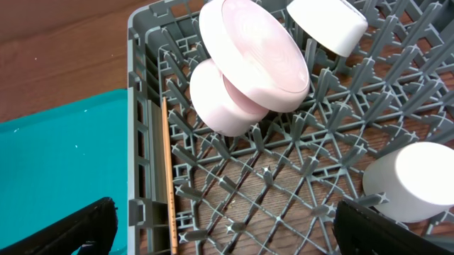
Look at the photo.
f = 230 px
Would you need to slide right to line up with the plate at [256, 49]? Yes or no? Yes
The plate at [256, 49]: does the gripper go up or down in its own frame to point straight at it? up
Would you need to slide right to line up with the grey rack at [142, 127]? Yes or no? No
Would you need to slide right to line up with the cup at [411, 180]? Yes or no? Yes
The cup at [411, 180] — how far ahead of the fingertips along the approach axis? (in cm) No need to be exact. 10
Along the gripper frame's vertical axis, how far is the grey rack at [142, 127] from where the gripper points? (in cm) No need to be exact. down 7
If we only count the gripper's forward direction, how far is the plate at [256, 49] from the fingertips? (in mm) 214
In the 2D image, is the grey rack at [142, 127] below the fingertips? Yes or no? No
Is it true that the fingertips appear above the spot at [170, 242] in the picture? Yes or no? Yes
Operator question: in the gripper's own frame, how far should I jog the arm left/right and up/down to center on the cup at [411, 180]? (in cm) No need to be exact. right 17; down 6
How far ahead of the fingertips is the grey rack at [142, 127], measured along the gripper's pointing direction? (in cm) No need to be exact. 23
